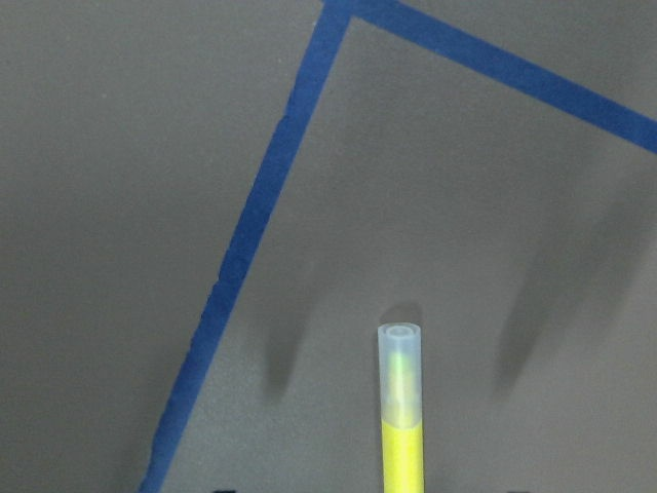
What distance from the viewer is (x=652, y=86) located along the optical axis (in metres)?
0.169

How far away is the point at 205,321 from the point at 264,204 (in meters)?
0.050

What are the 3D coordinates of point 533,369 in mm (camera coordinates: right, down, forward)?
(81, 49, 187)

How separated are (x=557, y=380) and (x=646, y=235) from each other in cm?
6.5

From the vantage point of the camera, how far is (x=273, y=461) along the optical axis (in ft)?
0.629

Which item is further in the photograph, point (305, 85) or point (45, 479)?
point (45, 479)

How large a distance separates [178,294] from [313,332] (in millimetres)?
53

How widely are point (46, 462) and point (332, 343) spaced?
0.125 m

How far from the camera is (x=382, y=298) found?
0.180 metres

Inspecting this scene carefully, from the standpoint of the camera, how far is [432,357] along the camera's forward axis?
0.608ft

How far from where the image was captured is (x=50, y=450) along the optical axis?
0.618 ft

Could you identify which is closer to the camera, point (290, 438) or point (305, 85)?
point (305, 85)

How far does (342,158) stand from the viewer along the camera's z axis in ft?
0.559

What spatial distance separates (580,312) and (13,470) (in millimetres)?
234

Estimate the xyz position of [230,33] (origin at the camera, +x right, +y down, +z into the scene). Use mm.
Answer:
(-34, -72, 162)

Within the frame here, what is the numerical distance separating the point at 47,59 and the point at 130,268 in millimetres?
78

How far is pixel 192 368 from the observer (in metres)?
0.183

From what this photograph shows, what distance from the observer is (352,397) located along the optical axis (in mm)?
188

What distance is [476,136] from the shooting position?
0.170 m

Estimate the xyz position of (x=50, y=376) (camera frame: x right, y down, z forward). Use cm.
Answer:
(-10.8, 5.1, 18.3)

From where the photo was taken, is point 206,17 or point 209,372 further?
point 209,372
